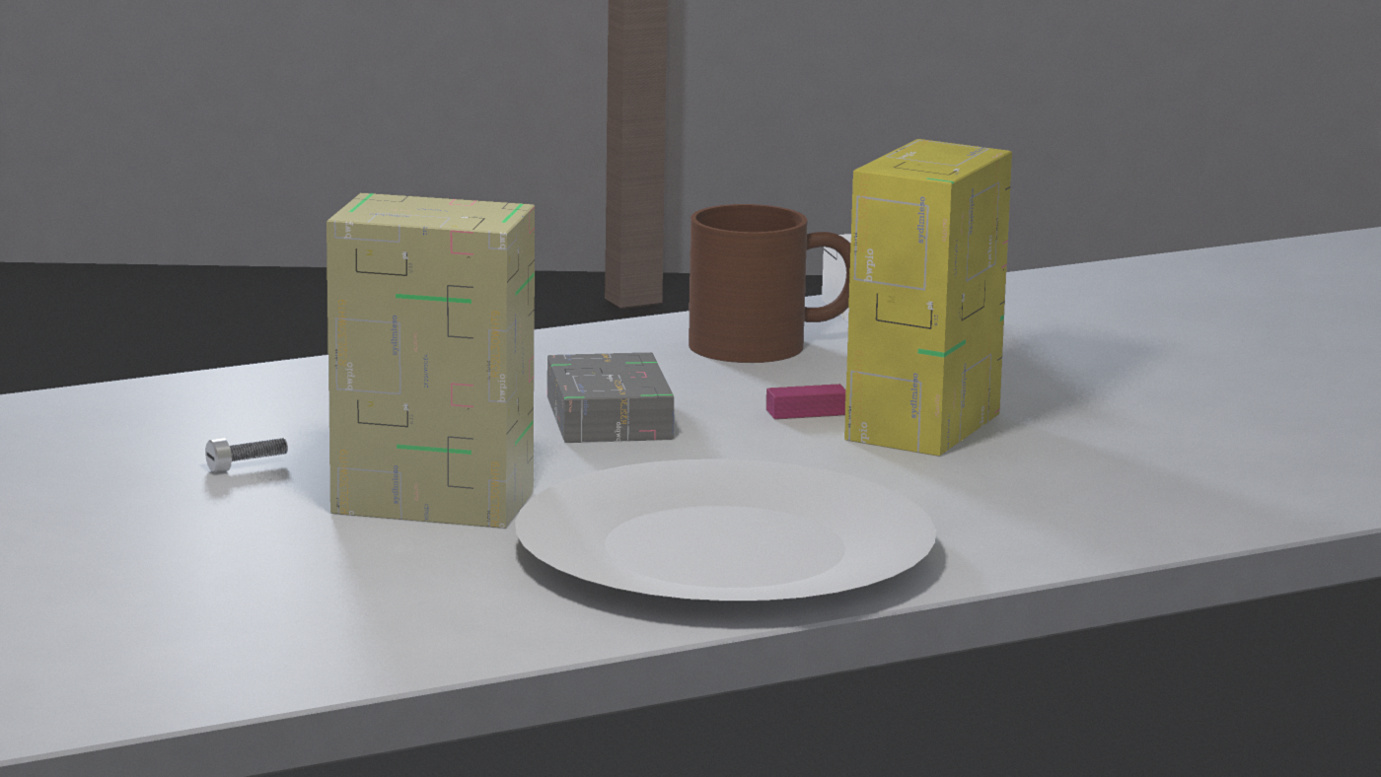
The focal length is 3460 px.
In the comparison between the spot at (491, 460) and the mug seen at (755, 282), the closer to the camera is the spot at (491, 460).
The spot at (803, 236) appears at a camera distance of 2.19 m.
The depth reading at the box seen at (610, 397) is 2.02 m.
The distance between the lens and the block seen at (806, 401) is 2.08 m.
